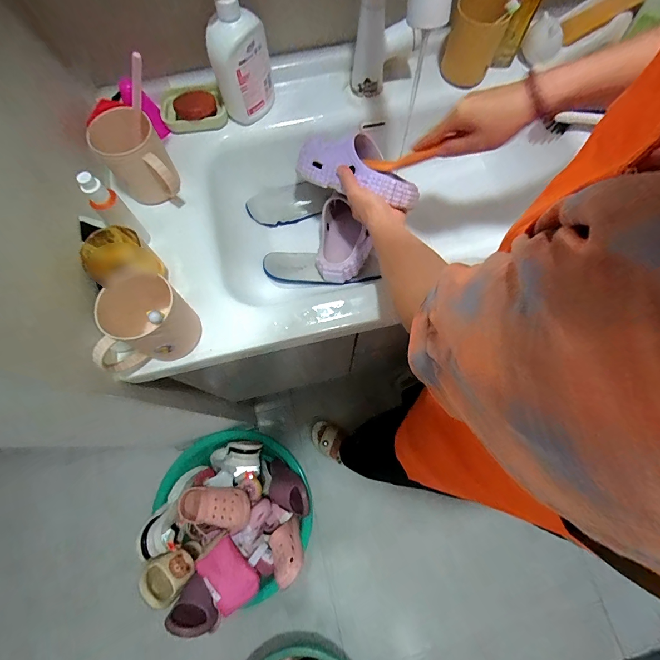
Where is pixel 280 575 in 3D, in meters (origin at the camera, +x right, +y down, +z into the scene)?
(-0.128, 0.639, 0.894)

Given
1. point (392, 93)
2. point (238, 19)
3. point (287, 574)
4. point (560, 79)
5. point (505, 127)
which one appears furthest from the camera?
point (287, 574)

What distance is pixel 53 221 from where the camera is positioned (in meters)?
0.652

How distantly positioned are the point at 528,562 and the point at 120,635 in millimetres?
1519

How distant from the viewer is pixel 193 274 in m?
0.515

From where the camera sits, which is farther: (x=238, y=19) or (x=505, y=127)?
(x=238, y=19)

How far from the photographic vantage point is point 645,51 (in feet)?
1.062

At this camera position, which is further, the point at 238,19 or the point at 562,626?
the point at 562,626

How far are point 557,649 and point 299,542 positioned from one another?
101.9 cm

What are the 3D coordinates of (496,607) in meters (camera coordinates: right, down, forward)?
(0.592, 0.988, 1.225)

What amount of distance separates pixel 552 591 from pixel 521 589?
107 millimetres

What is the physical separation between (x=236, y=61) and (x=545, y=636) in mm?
1827

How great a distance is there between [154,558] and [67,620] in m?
0.654

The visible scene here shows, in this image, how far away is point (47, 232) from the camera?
67.6 centimetres

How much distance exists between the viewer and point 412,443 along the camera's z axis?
67.8 cm

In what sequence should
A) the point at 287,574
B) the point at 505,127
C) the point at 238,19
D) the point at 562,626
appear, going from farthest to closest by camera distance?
the point at 562,626
the point at 287,574
the point at 238,19
the point at 505,127

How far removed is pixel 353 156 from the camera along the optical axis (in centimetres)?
52.2

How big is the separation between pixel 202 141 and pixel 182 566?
1.026 metres

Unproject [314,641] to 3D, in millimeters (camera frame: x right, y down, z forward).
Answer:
(-50, 1022, 1127)

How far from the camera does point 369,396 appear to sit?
1049mm

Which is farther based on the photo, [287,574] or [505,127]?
[287,574]

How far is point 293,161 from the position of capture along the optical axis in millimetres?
628

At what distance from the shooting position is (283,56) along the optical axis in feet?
1.786
